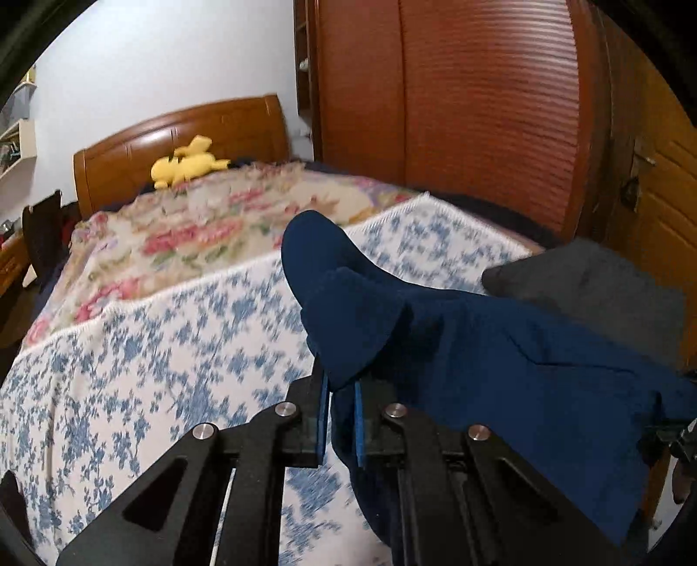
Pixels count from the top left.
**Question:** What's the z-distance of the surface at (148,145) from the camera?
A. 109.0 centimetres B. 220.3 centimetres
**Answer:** A

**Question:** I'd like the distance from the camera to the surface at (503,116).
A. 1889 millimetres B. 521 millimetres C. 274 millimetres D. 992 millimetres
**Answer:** B

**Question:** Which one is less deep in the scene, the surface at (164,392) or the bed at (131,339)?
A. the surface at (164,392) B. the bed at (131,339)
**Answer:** A

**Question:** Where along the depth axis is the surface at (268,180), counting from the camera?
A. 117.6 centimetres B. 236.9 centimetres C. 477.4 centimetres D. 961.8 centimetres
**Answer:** A

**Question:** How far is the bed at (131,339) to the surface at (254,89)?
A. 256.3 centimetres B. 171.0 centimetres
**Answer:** B

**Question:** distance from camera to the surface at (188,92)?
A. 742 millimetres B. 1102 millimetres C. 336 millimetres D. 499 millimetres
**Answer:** B

